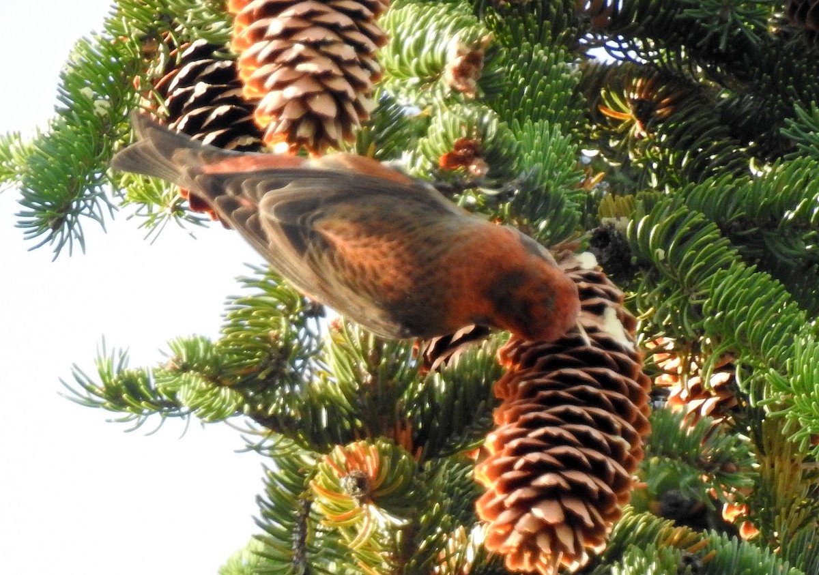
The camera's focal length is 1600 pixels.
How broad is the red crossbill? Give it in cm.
5.0 cm
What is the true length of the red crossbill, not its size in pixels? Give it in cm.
15.9 cm
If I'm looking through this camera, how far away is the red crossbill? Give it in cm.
53.8 cm
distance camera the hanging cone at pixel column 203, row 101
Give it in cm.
52.5 cm
